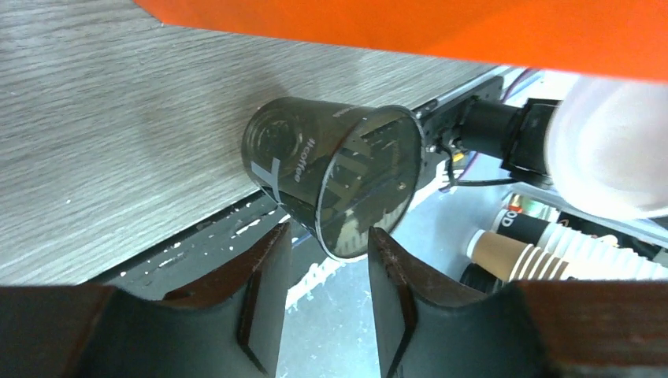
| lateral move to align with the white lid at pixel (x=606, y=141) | 11 cm to the right. |
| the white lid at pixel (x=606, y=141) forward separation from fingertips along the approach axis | 2 cm. |
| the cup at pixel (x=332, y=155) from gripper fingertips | 3 cm. |
